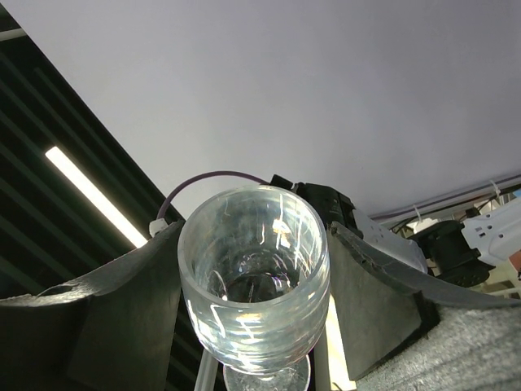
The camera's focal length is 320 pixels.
Q1. What distance separates the bowl located at (x=243, y=244) from the camera?
A1. 17.4 cm

Q2. Planning a pinch grasp on the bowl located at (x=243, y=244): how wide is it?
A2. 6.0 cm

Q3. Guess the length of the bowl located at (x=243, y=244).
A3. 8.6 cm

